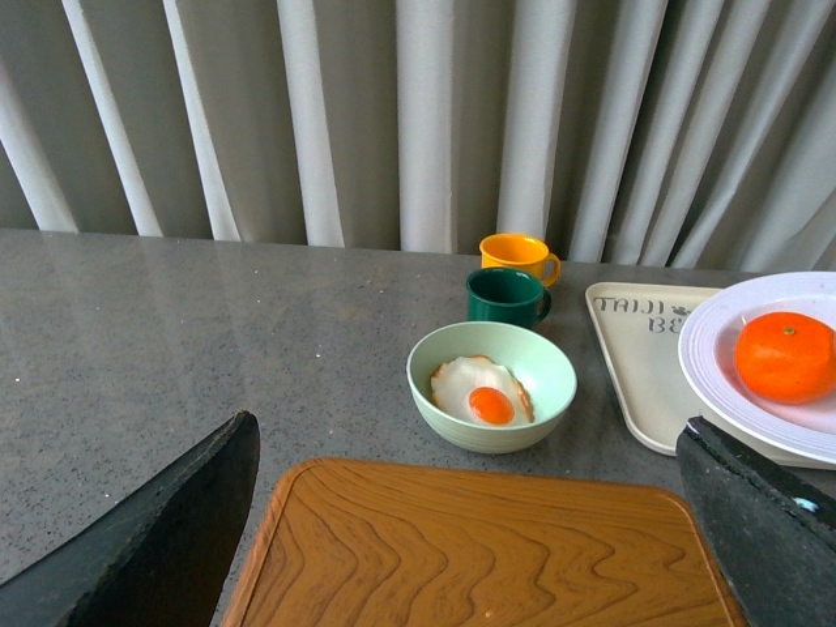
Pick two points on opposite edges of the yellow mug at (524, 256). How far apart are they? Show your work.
Physical span ≈ 9.7 cm
Edges: (481, 244), (561, 268)
Span in the image = √((561 - 481)² + (268 - 244)²) = 84 px
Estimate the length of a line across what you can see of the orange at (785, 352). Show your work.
Physical span ≈ 7.8 cm
Edges: (785, 311), (785, 402)
Span in the image = 402 - 311 = 91 px
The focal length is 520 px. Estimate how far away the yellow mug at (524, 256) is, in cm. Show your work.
Distance = focal length × physical span / span in the image = 520 × 9.7 / 84 = 60.0 cm
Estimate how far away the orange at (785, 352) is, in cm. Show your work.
Distance = focal length × physical span / span in the image = 520 × 7.8 / 91 = 44.6 cm
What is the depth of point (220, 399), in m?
0.456
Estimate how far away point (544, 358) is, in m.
0.443
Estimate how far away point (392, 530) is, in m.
0.334
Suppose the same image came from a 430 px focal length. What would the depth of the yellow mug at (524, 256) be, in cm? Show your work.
Distance = focal length × physical span / span in the image = 430 × 9.7 / 84 = 49.7 cm
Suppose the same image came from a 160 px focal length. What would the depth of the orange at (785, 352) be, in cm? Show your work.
Distance = focal length × physical span / span in the image = 160 × 7.8 / 91 = 13.7 cm
